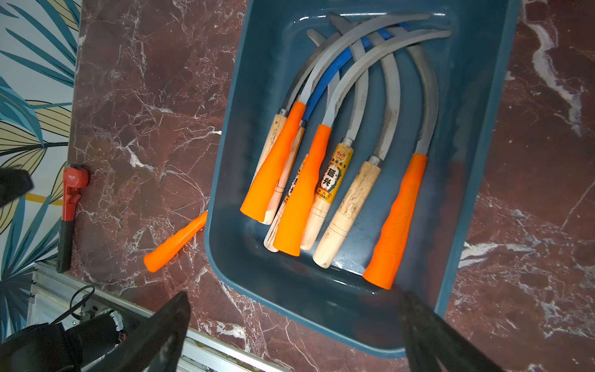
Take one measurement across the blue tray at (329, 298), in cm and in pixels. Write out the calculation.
Real size ≈ 25.0 cm
Opposite edges: (223, 129), (478, 184)
Apparent size = √((478 − 223)² + (184 − 129)²) = 261 px
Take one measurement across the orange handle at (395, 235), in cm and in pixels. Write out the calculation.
Real size ≈ 14.2 cm
Opposite edges: (375, 284), (427, 159)
Apparent size = √((427 − 375)² + (284 − 159)²) = 135 px
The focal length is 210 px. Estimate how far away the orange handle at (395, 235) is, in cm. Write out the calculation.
Distance = focal length × real size / apparent size = 210 × 14.2 / 135 = 22.1 cm
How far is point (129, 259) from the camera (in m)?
0.399
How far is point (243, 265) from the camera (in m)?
0.267
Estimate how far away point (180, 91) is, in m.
0.369
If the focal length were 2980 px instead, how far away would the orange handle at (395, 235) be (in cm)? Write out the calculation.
Distance = focal length × real size / apparent size = 2980 × 14.2 / 135 = 313.5 cm
